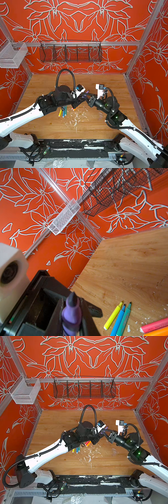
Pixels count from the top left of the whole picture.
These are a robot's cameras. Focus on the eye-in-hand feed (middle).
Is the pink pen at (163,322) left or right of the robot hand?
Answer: right
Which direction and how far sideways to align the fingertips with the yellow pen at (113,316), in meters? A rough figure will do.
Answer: Best guess: 0.17 m right.
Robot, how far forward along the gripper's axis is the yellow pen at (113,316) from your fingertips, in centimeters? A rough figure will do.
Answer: I'd say 16 cm.
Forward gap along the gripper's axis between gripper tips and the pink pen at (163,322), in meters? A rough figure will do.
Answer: Looks like 0.08 m.
